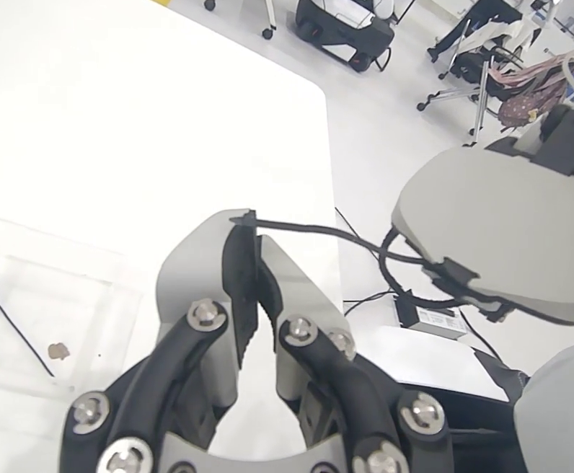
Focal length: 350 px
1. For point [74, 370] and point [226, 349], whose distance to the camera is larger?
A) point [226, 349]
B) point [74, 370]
B
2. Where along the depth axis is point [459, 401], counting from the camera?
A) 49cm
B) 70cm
B
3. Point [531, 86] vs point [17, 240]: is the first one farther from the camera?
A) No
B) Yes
B
